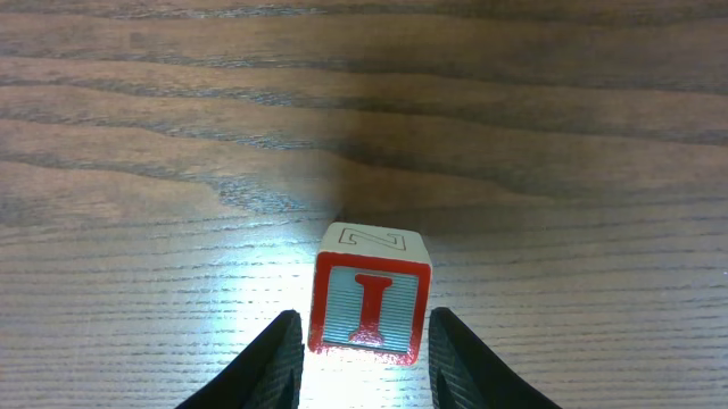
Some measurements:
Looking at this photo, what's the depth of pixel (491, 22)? 4.3 in
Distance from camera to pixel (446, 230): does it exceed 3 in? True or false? true
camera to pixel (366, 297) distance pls 3.7 in
